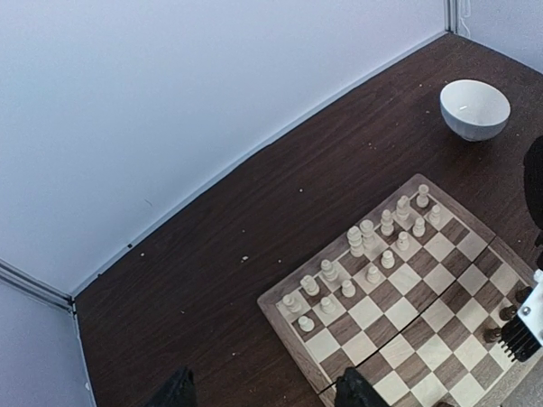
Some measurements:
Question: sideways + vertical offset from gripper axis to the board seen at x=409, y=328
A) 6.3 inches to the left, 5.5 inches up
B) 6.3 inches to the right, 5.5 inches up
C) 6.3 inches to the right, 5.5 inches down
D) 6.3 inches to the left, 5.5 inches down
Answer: C) 6.3 inches to the right, 5.5 inches down

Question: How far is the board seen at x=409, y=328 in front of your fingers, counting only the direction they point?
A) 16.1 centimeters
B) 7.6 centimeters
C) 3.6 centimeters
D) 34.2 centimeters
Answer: A) 16.1 centimeters

